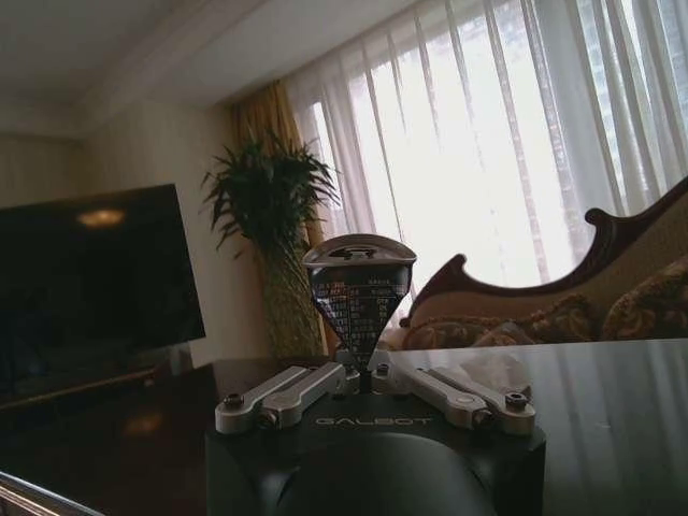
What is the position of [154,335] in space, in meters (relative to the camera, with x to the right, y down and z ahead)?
(-1.054, 0.426, 2.380)

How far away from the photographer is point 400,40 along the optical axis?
2.49 m

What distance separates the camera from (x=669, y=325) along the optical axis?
1.19 meters

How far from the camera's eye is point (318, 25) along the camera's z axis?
2.29 meters

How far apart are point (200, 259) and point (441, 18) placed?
6.757 ft

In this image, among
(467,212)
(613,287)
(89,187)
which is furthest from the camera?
(89,187)

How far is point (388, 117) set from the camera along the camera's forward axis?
258.6 centimetres

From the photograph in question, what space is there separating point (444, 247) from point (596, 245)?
98.0 centimetres

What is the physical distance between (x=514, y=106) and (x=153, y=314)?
2267mm

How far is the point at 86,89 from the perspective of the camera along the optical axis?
9.230 ft

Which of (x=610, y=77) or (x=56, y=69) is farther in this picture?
(x=56, y=69)

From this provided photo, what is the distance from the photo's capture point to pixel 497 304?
1718mm

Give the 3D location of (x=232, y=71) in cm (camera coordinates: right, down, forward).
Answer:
(-65.7, -116.3, 256.7)

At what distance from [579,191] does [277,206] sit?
150.4 centimetres

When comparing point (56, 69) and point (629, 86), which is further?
point (56, 69)

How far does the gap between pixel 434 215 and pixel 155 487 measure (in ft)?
7.42

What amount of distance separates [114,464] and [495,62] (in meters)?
2.41

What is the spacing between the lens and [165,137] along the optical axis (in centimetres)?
269.4

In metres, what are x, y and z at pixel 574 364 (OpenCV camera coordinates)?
(0.260, 0.115, 0.464)

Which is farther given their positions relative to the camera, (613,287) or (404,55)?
(404,55)

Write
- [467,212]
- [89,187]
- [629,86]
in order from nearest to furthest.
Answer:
[629,86] → [467,212] → [89,187]

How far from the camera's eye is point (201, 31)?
2.20 meters

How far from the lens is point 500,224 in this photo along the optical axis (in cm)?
227.7
